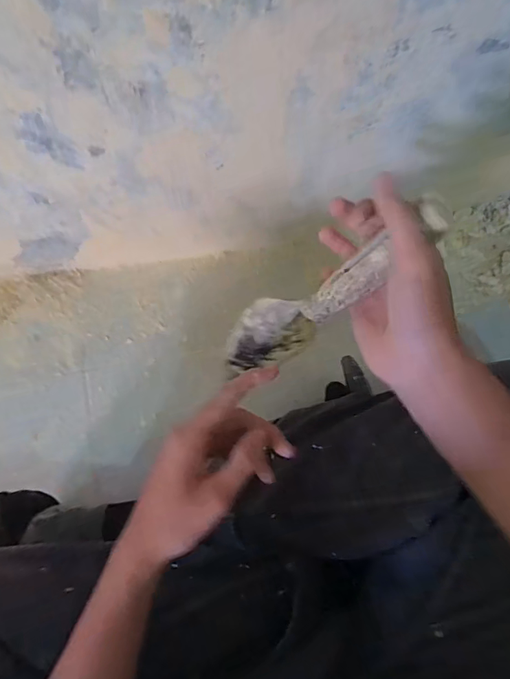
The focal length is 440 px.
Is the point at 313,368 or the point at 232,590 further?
the point at 313,368

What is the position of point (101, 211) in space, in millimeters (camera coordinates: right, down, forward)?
(-166, -139, 478)

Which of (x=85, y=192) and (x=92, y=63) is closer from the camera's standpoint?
(x=92, y=63)

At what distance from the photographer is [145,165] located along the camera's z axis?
0.424m

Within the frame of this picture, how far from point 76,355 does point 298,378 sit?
0.290m

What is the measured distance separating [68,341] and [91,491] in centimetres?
19.3

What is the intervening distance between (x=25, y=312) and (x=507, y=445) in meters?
0.567

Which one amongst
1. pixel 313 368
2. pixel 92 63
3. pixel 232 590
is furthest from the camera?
pixel 313 368

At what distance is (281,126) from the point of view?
0.394m

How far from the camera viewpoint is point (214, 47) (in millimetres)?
311

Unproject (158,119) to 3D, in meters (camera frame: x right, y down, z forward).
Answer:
(-0.081, -0.184, 0.369)

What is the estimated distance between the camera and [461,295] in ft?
2.029

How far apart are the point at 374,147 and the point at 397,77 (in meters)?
0.084

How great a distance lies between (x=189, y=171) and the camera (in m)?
0.444

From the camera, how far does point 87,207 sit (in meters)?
0.470

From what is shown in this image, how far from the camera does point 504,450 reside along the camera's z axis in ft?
0.874

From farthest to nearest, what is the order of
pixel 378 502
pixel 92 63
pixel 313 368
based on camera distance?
pixel 313 368 → pixel 378 502 → pixel 92 63

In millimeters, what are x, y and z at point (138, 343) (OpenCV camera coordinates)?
(-154, 5, 581)

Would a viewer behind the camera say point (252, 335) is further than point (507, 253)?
No

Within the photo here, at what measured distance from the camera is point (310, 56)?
332 mm

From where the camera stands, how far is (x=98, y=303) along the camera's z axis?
59.1cm

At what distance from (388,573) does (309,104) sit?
420mm

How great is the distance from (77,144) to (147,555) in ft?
1.096
